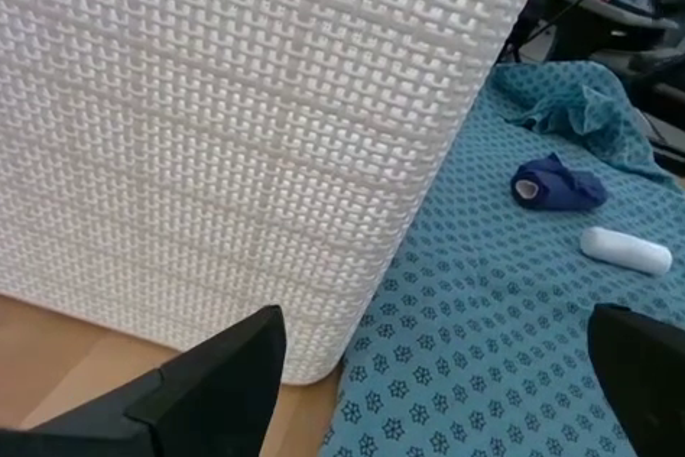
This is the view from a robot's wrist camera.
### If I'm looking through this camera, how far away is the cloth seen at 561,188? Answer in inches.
Around 17.3 in.

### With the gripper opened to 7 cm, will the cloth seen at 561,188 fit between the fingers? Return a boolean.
True

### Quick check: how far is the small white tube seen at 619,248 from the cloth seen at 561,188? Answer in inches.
~3.0 in

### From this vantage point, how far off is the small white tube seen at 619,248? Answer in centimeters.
Roughly 39.8 cm from the viewpoint.

